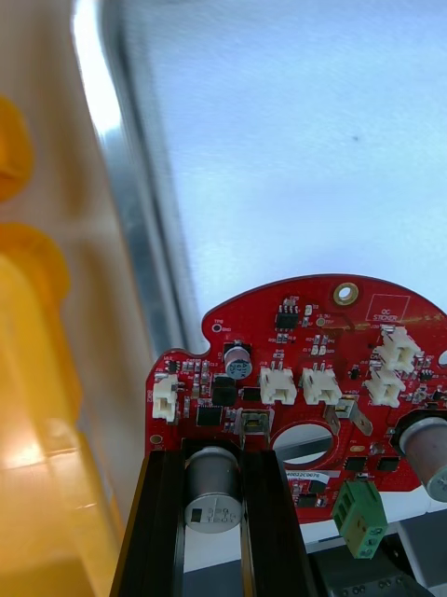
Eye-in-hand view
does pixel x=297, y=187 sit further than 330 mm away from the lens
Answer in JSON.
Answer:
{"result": false}
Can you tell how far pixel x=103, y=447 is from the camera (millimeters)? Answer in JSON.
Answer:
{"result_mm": 230}
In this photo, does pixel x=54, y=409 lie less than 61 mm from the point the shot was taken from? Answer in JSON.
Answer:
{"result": false}
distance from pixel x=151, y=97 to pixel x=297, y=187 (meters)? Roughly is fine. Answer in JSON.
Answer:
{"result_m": 0.08}
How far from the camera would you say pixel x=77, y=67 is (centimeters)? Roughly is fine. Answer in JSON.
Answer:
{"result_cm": 16}
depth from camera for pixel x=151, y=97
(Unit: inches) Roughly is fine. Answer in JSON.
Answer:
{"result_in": 7}
